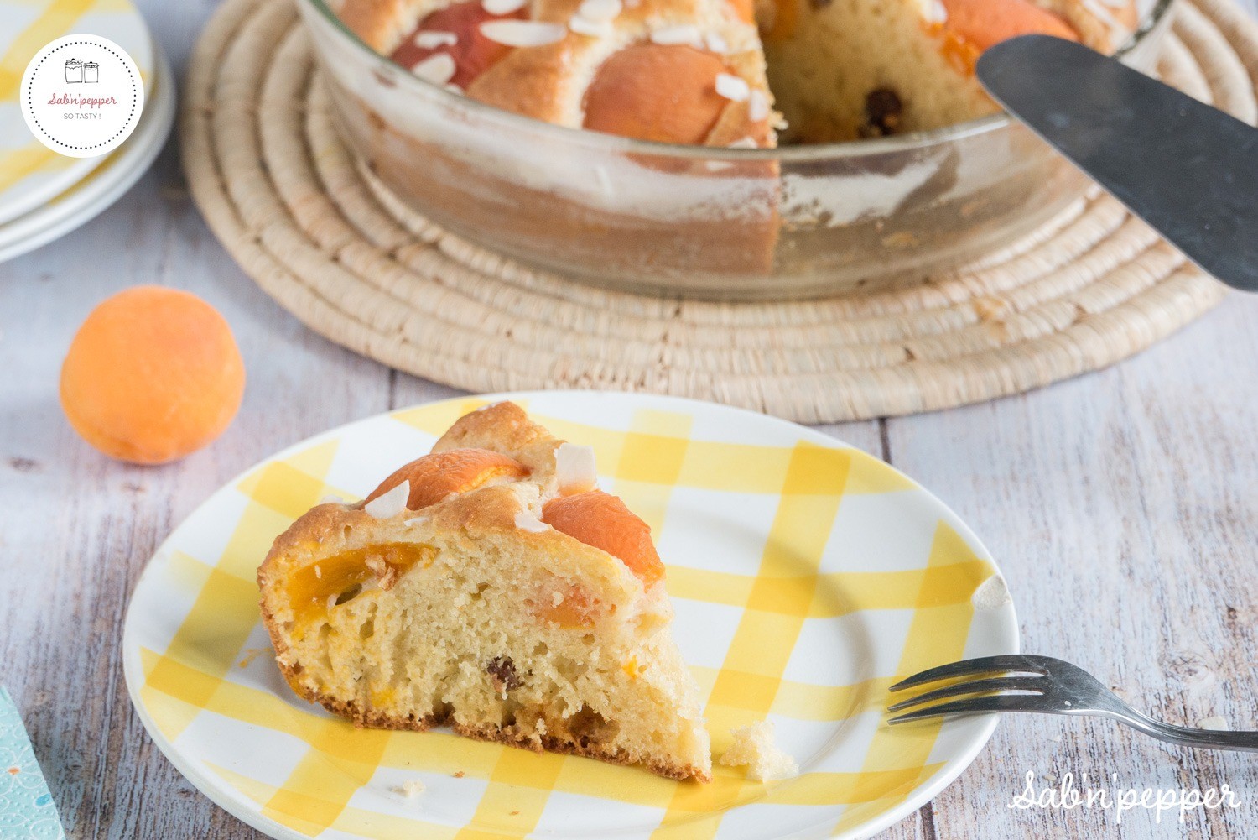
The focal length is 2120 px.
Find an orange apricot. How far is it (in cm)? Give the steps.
Location: (153, 375)
Edge pixels: (67, 417), (231, 335)
Apparent span = sqrt((231 - 67)**2 + (417 - 335)**2) = 183 px
True span ~ 4.4 cm
Distance from the camera = focal length * true span / apparent span = 2120 * 4.4 / 183 = 51.0 cm
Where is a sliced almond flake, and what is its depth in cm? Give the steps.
Location: (522, 33)
Edge pixels: (480, 30), (566, 34)
Apparent span = sqrt((566 - 480)**2 + (34 - 30)**2) = 86 px
True span ~ 2.3 cm
Distance from the camera = focal length * true span / apparent span = 2120 * 2.3 / 86 = 56.7 cm
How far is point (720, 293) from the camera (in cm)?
57.3
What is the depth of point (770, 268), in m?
0.560
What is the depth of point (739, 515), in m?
0.495
